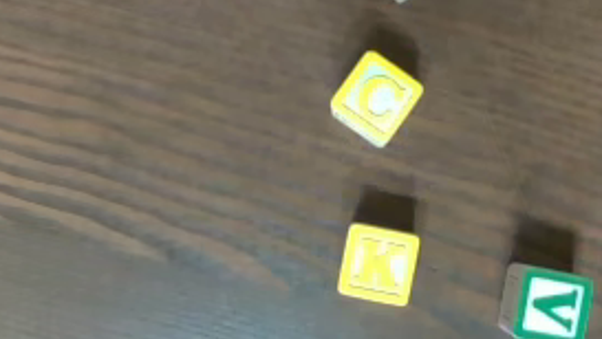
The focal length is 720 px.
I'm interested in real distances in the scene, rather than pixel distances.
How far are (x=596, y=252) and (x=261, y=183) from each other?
15.9 centimetres

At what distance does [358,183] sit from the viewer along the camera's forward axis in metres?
0.33

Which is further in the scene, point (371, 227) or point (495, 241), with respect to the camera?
point (495, 241)

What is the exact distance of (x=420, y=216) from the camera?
0.33m

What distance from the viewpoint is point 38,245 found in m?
0.34

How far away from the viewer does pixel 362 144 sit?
334mm

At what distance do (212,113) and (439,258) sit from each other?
0.411 feet

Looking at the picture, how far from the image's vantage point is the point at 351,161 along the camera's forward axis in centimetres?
33.3

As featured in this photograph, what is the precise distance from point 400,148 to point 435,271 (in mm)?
60

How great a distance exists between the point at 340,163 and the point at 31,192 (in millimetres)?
144

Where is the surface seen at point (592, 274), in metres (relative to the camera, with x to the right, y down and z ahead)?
(0.136, 0.049, 0.323)

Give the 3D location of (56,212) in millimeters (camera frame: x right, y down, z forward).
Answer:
(-113, 20, 341)

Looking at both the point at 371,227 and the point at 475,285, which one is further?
the point at 475,285

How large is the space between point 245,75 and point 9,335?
163 mm

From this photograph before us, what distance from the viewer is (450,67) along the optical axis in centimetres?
33.3

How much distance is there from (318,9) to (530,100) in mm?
108

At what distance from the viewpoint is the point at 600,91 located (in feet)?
1.08

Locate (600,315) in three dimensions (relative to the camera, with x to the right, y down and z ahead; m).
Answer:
(0.140, 0.068, 0.322)

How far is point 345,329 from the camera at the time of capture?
329 mm

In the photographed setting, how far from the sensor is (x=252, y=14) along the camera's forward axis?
1.117ft
